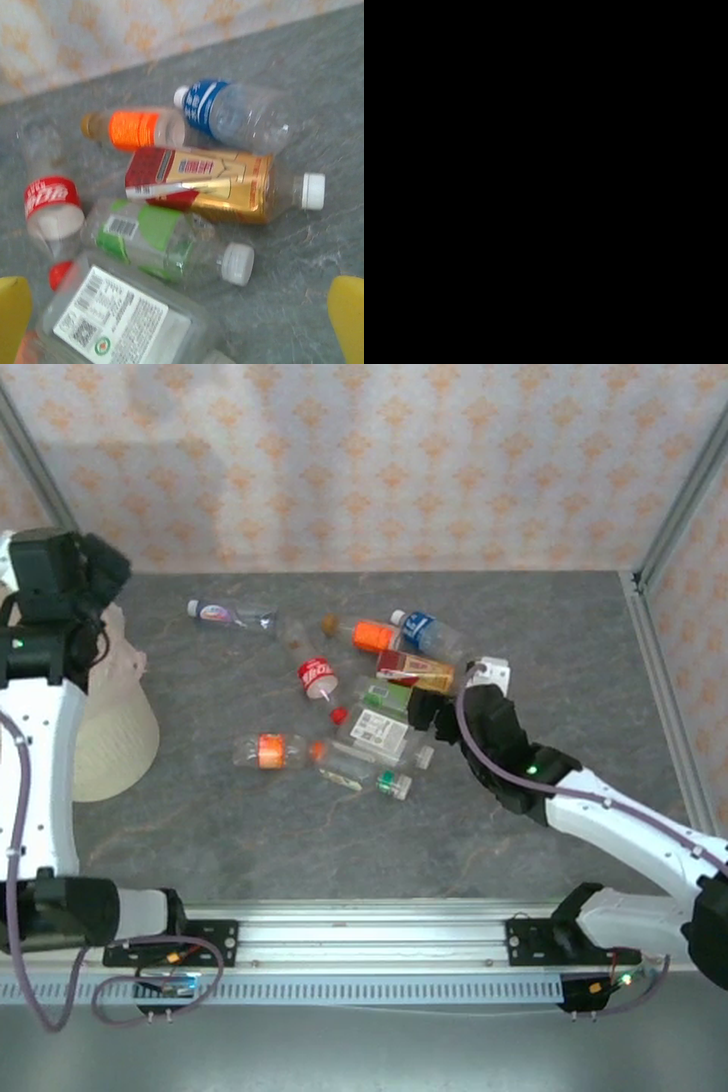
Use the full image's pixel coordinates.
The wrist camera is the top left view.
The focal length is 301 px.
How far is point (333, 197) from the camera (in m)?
0.283
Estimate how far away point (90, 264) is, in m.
0.271
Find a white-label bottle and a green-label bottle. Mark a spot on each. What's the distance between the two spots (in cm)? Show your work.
White-label bottle: at (122, 319), depth ≈ 23.4 cm
Green-label bottle: at (160, 241), depth ≈ 25.3 cm
Gap across the image ≈ 6.4 cm
Depth gap = 25.3 - 23.4 = 1.9 cm
Straight-line distance = sqrt(gap across the image^2 + depth gap^2) = sqrt(6.4^2 + 1.9^2) = 6.7 cm
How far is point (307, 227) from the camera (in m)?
0.276
